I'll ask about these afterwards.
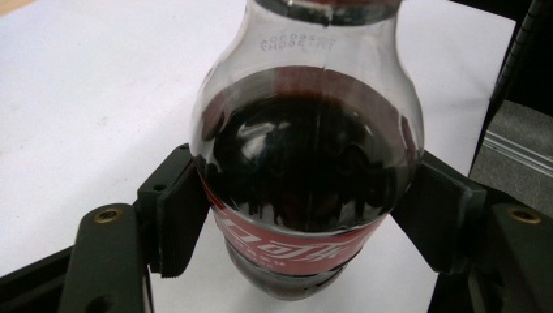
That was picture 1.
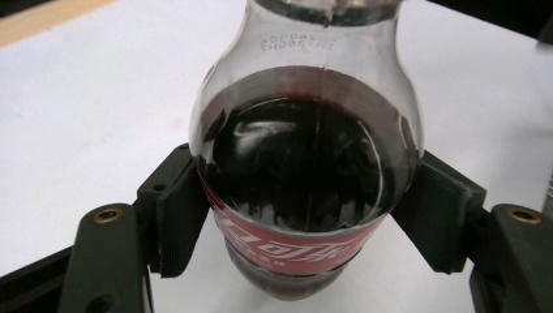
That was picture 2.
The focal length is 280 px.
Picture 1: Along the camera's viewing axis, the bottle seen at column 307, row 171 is 6.6 cm out.
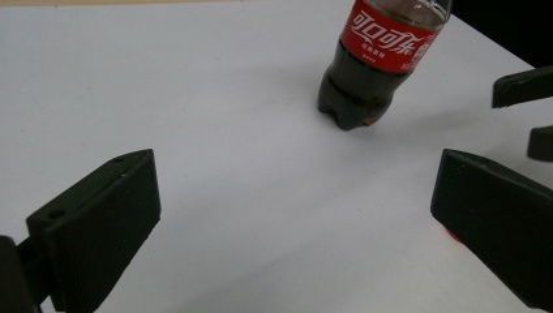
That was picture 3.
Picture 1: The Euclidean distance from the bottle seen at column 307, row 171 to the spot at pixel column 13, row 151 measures 26.5 cm.
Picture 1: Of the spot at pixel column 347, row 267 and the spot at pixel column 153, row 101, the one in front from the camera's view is the spot at pixel column 347, row 267.
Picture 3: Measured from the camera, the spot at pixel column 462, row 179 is 8.3 cm away.
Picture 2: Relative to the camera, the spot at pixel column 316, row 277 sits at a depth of 9.5 cm.
